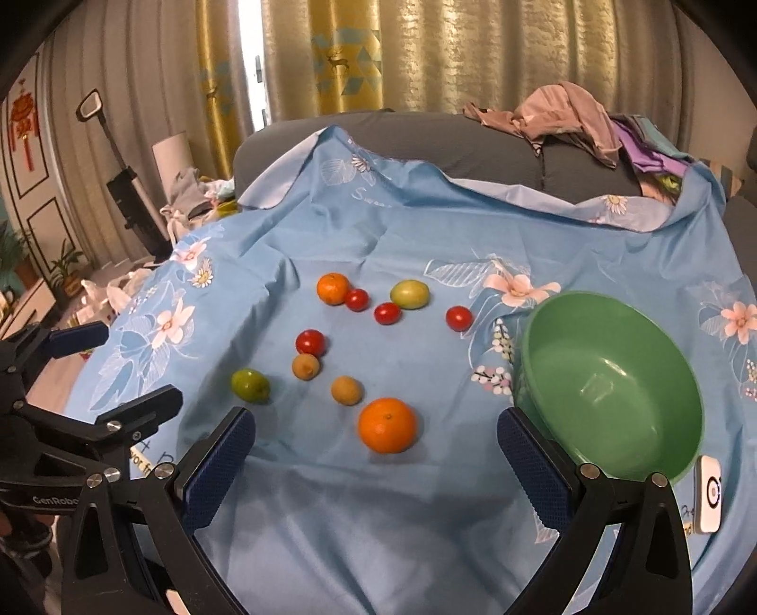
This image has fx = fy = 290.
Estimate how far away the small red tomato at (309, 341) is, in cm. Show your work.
Physical size ≈ 3.1 cm
Endpoints: (296, 339), (325, 345)
Apparent size = √((325 - 296)² + (345 - 339)²) = 30 px
Distance = focal length × physical size / apparent size = 290 × 3.1 / 30 = 30.0 cm
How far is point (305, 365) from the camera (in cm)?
27.1
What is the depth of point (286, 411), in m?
0.255
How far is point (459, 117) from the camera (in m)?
0.537
